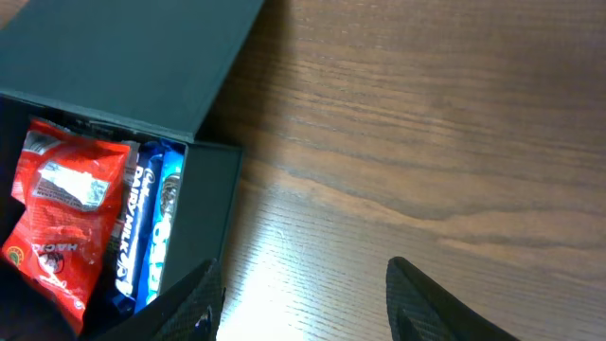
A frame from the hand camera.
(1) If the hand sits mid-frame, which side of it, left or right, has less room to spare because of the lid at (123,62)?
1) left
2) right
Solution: 1
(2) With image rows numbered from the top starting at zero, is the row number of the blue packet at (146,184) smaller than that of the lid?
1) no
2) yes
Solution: 1
